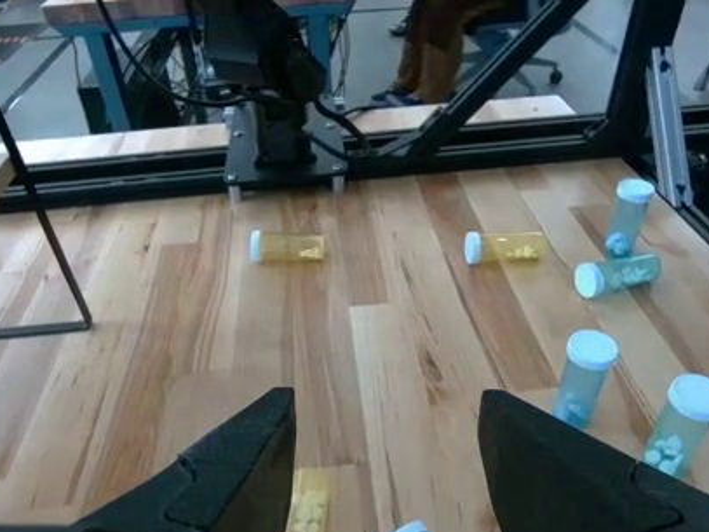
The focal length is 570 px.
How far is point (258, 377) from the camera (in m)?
0.39
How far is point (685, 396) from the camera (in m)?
0.28
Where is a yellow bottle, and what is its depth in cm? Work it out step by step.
Position in the image: (276, 246)
Edges: (249, 245), (324, 245)
Apparent size = 324 - 249 = 75 px
Physical size ≈ 6.4 cm
Depth = focal length × physical size / apparent size = 570 × 6.4 / 75 = 48.6 cm
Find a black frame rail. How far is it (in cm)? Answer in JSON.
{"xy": [32, 330], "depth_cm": 43.8}
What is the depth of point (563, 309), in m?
0.42
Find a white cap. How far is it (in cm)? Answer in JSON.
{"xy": [697, 393], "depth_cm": 28.3}
